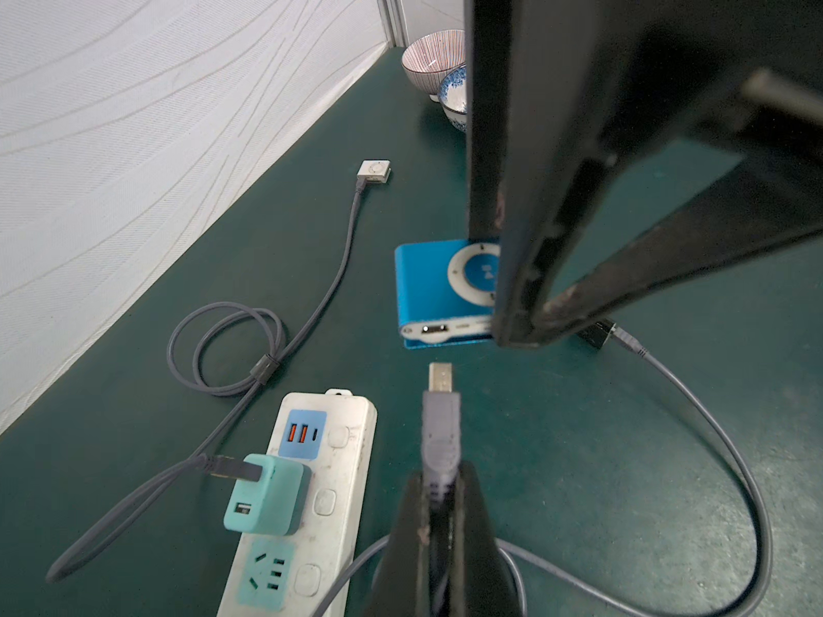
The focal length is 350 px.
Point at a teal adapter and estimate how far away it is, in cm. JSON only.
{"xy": [263, 510], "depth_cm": 20.7}
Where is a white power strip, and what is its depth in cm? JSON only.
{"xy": [284, 568], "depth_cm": 22.8}
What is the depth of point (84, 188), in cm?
38.1
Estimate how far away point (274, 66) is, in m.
0.517
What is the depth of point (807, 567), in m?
0.203
